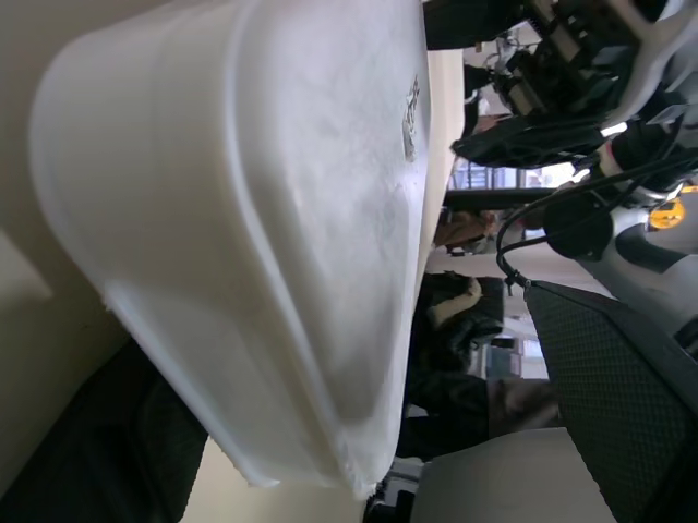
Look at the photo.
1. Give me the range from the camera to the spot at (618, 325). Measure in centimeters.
7.0
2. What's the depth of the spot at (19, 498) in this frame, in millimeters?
53
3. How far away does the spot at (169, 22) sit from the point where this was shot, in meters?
0.055
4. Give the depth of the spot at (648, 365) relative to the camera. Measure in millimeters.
63
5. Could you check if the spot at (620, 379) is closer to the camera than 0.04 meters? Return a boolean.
False
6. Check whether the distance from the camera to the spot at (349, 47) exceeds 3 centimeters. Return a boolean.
True
